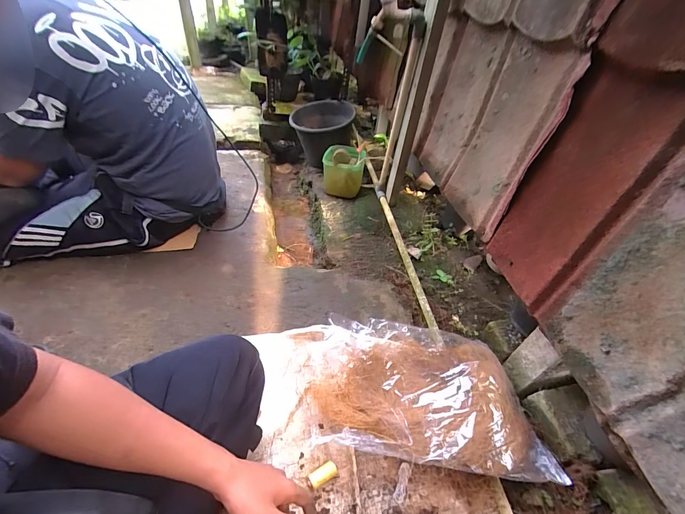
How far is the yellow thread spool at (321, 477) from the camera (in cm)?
57.9
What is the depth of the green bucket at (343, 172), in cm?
127.7
